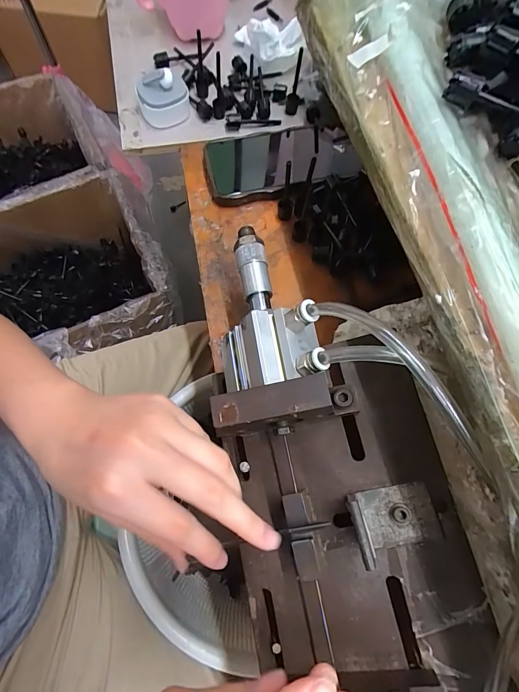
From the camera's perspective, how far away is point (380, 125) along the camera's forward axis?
228 millimetres

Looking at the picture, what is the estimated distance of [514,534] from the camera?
0.531 feet

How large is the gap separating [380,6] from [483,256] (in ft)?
0.621

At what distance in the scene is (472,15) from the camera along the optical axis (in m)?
0.235

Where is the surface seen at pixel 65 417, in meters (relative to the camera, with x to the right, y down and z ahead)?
(-0.113, 0.042, 0.192)

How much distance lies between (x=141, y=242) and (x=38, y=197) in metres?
0.238

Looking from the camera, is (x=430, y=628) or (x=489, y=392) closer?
(x=489, y=392)

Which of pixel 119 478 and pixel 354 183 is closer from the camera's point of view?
pixel 119 478

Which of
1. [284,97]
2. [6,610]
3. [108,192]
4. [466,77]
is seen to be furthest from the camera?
[108,192]

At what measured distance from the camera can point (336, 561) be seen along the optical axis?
230 millimetres

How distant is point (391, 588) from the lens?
0.220 metres

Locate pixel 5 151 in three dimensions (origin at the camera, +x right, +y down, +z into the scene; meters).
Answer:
(-0.628, -0.473, 0.845)

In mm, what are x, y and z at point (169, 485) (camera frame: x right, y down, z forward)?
(-45, 69, 165)

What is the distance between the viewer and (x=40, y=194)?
67.9 cm

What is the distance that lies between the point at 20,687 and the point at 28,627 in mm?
63

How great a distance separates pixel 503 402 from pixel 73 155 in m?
1.091

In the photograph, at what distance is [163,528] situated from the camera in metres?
0.166

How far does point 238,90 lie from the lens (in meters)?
0.427

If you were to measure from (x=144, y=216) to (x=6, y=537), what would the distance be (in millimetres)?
705

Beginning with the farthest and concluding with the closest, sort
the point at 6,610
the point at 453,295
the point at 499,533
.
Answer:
the point at 6,610, the point at 499,533, the point at 453,295

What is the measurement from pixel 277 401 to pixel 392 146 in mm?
165

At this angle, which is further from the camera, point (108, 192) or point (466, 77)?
point (108, 192)

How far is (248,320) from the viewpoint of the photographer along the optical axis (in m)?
0.233
